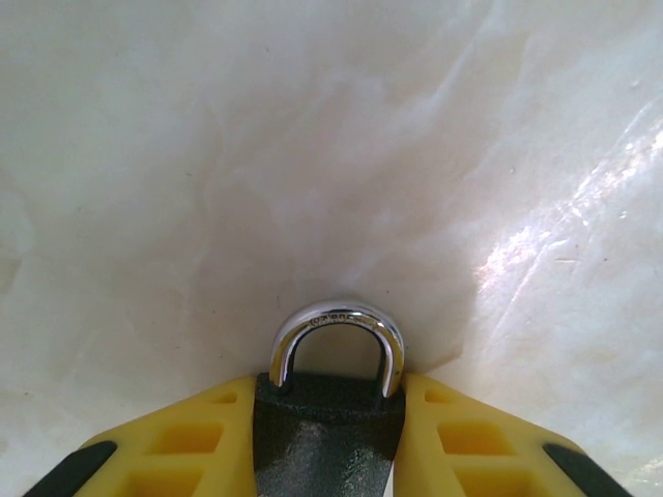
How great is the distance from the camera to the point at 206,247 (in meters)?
0.079

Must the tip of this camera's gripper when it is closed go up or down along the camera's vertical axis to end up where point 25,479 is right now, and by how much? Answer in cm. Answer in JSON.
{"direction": "down", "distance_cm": 2.8}

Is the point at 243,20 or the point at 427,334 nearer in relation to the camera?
the point at 243,20

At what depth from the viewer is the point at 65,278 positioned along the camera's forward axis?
0.083 m

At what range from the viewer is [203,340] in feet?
0.289

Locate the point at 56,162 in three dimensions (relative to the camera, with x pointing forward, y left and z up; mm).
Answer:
(73, 49, 16)

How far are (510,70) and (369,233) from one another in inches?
1.37

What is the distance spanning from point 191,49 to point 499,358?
83 mm

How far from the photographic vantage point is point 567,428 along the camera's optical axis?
94mm

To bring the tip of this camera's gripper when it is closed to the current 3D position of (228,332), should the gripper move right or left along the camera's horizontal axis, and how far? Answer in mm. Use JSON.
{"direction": "left", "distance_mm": 21}

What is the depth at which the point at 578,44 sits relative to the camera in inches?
2.42

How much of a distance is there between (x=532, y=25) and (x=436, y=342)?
2.33 inches

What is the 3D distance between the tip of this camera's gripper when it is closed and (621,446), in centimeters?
7.0

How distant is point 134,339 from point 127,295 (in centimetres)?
1.1

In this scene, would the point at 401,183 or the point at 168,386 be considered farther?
the point at 168,386

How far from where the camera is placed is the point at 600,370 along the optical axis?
3.40 inches

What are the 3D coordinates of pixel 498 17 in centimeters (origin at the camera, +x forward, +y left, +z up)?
(6.1, -2.6, 3.5)

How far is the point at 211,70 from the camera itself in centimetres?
6.6

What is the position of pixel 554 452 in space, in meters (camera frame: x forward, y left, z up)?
(0.062, -0.035, -0.031)

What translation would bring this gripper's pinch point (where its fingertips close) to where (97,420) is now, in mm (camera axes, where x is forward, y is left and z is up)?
(6, 57, -8)

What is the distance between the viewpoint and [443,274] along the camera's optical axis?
79 millimetres

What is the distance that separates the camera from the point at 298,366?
3.50 inches
